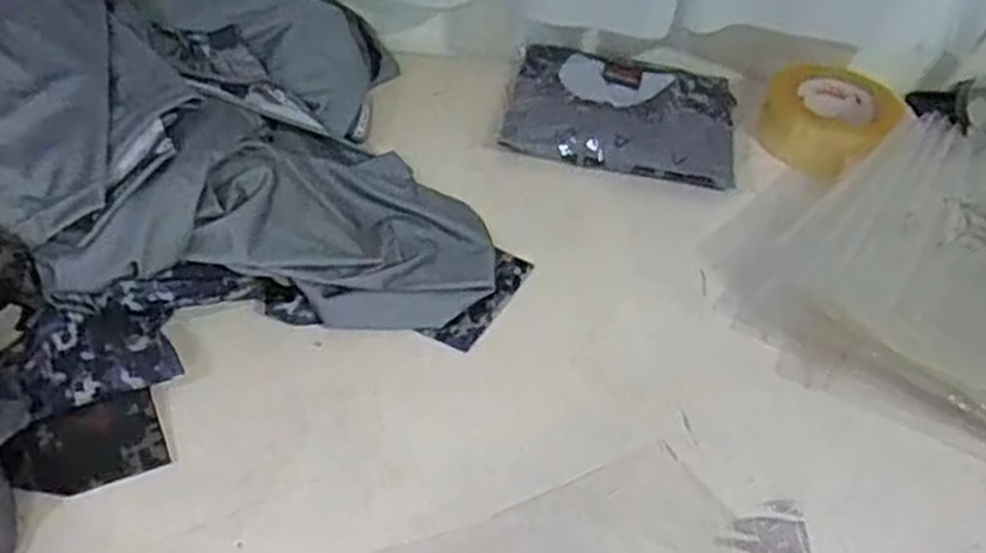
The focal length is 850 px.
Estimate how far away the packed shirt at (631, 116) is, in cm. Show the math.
Edge pixels: (508, 95), (733, 138)
Real span ≈ 22.7 cm
Span in the image = sqrt((733 - 508)^2 + (138 - 95)^2) = 229 px
Distance from the camera = focal length * real span / span in the image = 850 * 22.7 / 229 = 84.3 cm
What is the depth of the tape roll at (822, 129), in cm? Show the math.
Edge pixels: (770, 79), (887, 135)
Real span ≈ 12.7 cm
Span in the image = sqrt((887 - 770)^2 + (135 - 79)^2) = 130 px
Distance from the camera = focal length * real span / span in the image = 850 * 12.7 / 130 = 83.0 cm
